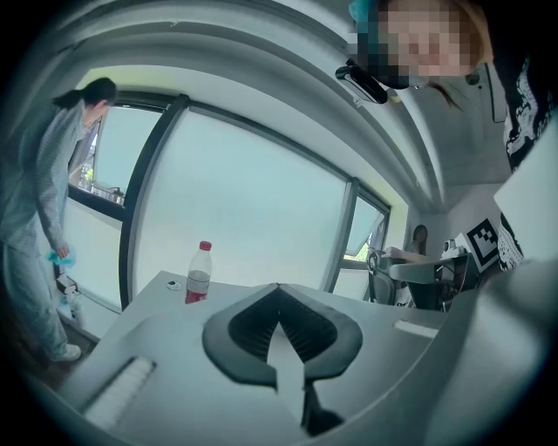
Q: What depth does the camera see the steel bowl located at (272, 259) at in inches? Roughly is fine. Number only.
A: not in the image
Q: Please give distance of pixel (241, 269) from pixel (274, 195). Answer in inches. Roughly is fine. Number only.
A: 24
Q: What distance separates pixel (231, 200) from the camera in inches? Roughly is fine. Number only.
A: 34
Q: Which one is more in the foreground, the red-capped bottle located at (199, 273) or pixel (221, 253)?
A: red-capped bottle located at (199, 273)
